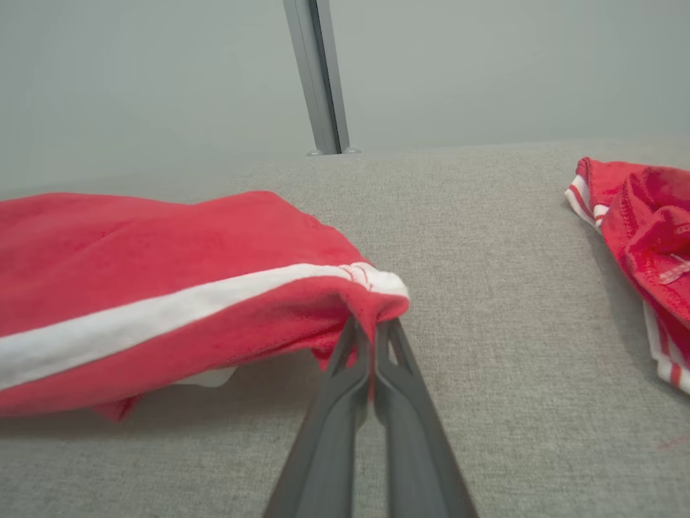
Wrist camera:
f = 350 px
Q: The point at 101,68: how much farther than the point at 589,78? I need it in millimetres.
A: 113 mm
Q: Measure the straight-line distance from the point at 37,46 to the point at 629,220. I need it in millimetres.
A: 926 mm
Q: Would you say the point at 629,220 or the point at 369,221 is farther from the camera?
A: the point at 369,221
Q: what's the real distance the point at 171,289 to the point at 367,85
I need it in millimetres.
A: 600 mm
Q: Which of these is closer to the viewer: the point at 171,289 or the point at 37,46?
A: the point at 171,289
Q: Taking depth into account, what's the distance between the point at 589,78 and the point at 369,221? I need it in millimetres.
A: 560 mm
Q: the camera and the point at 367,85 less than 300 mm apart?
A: no
